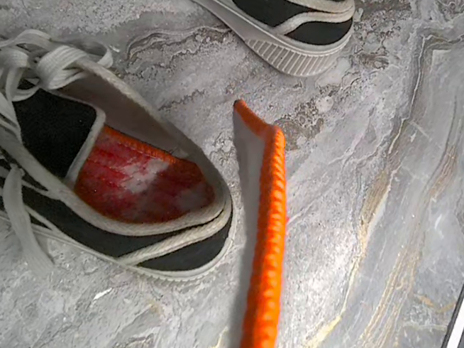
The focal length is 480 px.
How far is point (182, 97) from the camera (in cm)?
35.1
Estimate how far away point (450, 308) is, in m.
0.386
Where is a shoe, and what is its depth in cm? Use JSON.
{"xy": [4, 122], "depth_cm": 23.7}
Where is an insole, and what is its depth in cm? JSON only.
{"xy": [137, 185], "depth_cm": 27.8}
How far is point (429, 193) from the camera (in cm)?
40.6
